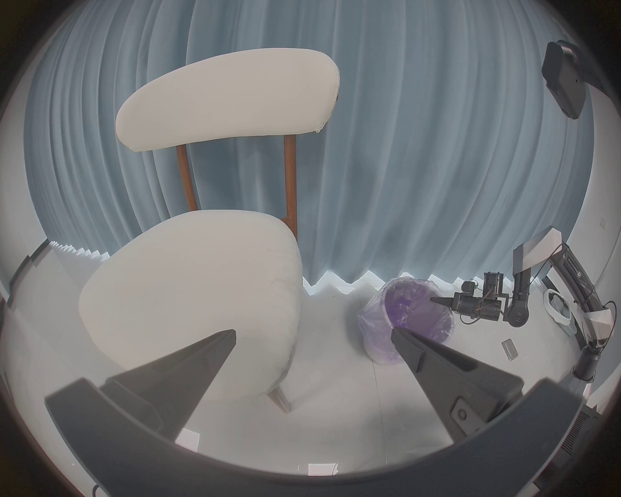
Query: Point (355, 381) — depth?
Result: ~0.501 m.
Query: In this picture, how far from the camera is point (253, 127)?
Result: ~0.281 m.
Query: How far away does point (280, 193) sit from the point where this was shot?
Result: ~0.563 m.
Query: Tell me the distance between the camera and point (271, 365).
Result: ~0.140 m.
Query: Need depth of point (336, 120) from the camera.
Result: ~0.419 m.
Query: From where this photo was taken, how far away is point (386, 367)?
Result: ~0.534 m.
Query: depth from camera for point (254, 282)
Result: ~0.222 m.
